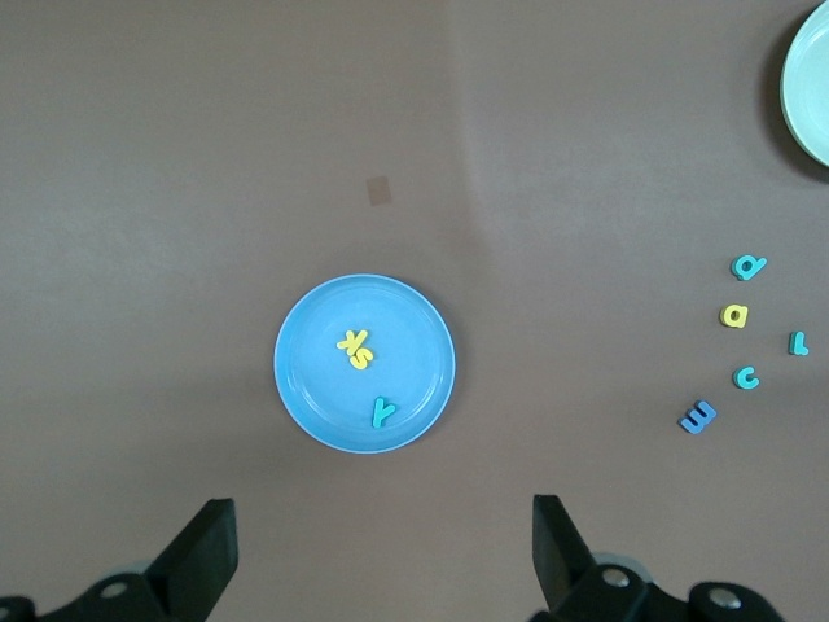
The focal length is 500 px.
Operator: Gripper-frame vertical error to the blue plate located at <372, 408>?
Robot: 7.7 cm down
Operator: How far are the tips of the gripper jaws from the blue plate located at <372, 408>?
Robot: 40.7 cm
